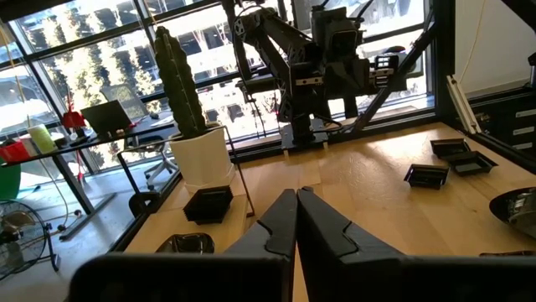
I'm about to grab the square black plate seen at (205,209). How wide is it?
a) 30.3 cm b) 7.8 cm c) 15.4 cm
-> b
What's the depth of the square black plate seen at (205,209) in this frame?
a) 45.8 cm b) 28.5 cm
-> a
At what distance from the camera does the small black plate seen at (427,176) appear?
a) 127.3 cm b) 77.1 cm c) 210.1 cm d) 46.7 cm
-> d
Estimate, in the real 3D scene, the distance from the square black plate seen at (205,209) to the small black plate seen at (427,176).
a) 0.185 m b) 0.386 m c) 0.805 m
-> b
